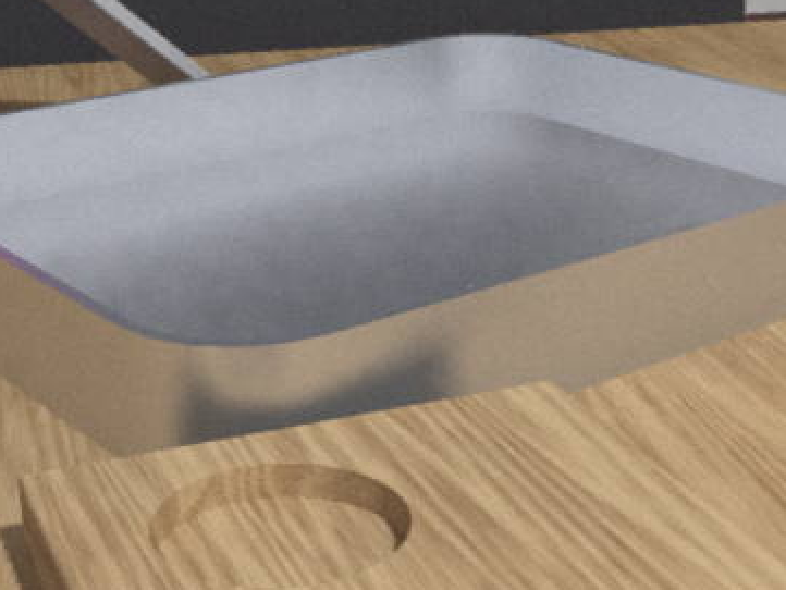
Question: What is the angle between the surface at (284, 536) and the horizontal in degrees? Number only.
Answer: 0

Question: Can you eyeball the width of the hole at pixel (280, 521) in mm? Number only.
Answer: 41

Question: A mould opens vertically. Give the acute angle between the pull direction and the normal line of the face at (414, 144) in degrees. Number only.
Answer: 0

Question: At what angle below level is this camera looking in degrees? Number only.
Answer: 20

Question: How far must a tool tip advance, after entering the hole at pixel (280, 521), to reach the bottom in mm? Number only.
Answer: 6

